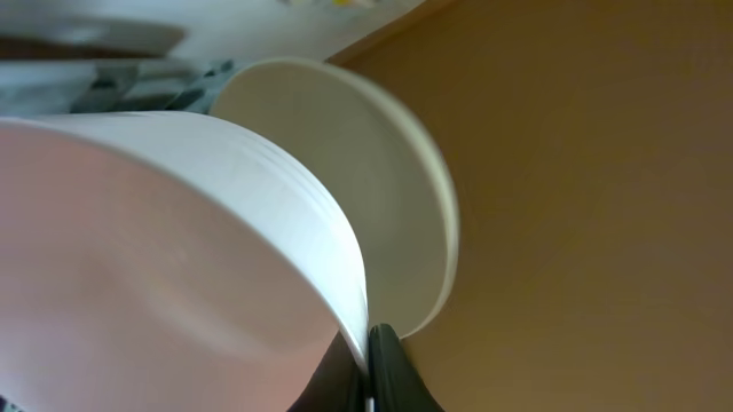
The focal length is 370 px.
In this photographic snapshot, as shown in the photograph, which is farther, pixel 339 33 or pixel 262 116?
pixel 339 33

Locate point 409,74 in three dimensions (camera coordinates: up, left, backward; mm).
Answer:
(197, -70, -566)

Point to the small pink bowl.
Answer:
[162, 263]

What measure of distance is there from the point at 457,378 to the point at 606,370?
0.686 ft

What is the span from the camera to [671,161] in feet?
1.48

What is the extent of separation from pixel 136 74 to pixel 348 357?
268 mm

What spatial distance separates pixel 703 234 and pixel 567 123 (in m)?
0.21

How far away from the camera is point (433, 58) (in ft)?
1.80

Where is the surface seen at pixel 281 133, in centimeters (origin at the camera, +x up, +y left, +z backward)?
(4.8, 5.5, -25.1)

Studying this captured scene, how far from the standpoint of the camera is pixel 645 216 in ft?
1.54

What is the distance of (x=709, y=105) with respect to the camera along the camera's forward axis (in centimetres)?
43.0

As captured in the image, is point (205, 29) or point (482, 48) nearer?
point (205, 29)

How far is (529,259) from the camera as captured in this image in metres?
0.53

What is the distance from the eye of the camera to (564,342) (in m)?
0.52

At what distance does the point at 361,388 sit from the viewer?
0.219ft

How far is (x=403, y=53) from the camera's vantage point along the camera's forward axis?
0.56 m

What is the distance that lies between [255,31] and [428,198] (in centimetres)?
31.7

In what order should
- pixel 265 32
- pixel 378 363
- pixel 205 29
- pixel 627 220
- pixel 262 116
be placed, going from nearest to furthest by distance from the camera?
pixel 378 363 → pixel 262 116 → pixel 205 29 → pixel 265 32 → pixel 627 220
